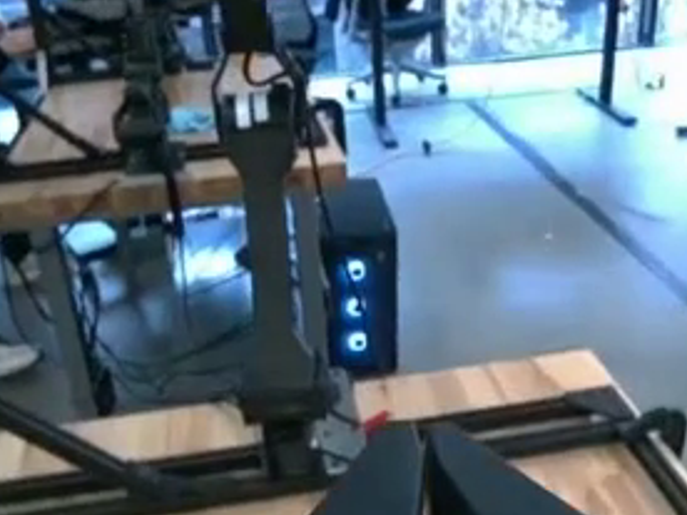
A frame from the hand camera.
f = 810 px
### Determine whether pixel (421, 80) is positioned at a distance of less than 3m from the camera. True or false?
False

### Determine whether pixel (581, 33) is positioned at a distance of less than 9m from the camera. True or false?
True

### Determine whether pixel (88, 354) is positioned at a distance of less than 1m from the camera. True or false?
False

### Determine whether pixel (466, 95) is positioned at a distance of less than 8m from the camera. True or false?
True

